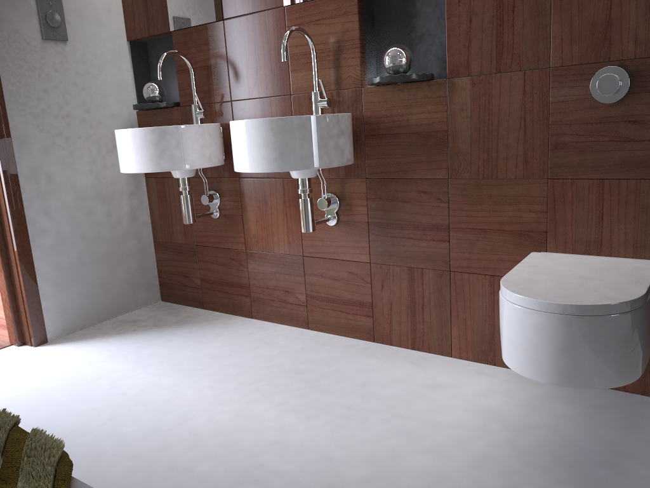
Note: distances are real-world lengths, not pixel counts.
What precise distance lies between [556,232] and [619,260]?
24cm

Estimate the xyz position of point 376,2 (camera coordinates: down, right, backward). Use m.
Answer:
(-0.86, 0.18, -2.00)

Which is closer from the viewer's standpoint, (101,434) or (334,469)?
(334,469)

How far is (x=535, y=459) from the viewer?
54.6 inches

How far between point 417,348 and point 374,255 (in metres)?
0.38

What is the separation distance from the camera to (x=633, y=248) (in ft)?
5.20

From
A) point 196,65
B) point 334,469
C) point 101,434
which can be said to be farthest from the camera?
point 196,65

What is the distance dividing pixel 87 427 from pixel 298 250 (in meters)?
1.01

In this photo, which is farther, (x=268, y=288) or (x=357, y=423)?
(x=268, y=288)

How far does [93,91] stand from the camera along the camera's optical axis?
251 centimetres

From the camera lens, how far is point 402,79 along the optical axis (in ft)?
5.85

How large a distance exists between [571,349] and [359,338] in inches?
42.8

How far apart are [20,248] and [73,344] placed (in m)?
0.45

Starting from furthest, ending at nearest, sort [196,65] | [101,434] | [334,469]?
[196,65], [101,434], [334,469]

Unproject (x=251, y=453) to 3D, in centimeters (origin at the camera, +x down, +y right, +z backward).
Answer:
(55, -19, -149)

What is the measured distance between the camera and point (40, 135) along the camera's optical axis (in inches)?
91.6

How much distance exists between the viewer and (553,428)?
1.52 m

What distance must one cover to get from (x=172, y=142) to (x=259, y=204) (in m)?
0.45

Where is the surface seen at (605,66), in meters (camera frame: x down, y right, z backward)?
(-0.48, 0.76, -1.53)

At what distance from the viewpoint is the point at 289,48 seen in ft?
6.93

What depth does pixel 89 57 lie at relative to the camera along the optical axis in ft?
8.13

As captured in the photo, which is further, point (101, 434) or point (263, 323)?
point (263, 323)

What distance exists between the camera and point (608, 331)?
1.19m
